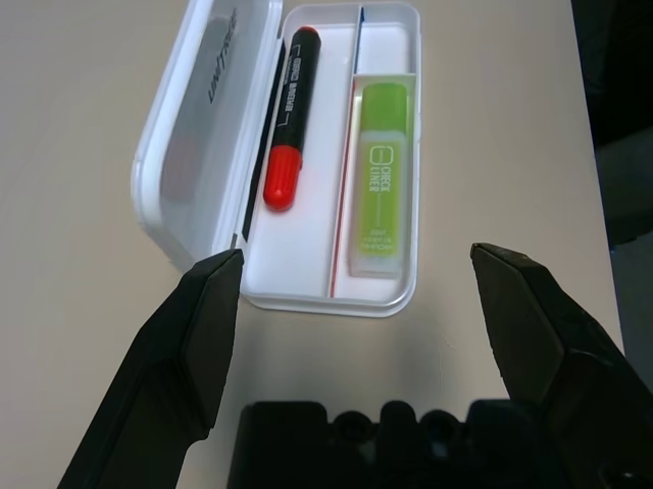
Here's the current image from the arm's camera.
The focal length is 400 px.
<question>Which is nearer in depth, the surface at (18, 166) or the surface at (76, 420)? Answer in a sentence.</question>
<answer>That would be the surface at (76, 420).</answer>
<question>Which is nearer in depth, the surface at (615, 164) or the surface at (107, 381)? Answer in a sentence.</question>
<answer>That would be the surface at (107, 381).</answer>
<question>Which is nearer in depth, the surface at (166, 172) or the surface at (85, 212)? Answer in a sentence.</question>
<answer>That would be the surface at (166, 172).</answer>
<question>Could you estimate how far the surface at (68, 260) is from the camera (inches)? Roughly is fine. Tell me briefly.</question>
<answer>Close to 8 inches.</answer>
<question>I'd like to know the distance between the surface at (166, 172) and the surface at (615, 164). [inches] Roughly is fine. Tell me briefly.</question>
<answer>About 16 inches, straight-line.</answer>
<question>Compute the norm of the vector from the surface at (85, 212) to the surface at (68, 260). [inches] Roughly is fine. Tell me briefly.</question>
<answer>About 1 inch, straight-line.</answer>
